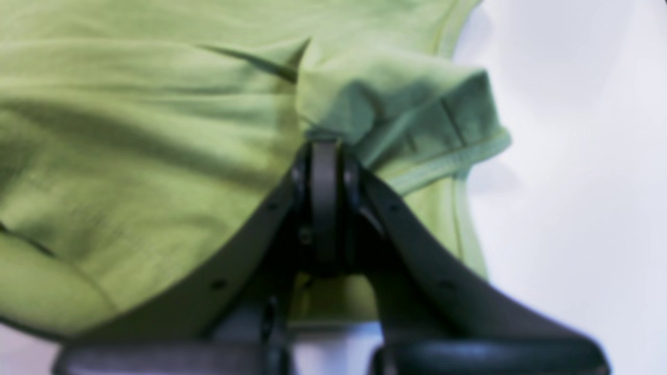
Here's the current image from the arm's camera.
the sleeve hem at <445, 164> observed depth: 0.120 m
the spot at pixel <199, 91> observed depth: 0.130 m
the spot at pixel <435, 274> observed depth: 0.060 m
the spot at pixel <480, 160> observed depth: 0.122 m
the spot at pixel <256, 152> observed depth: 0.127 m
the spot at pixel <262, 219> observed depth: 0.080 m
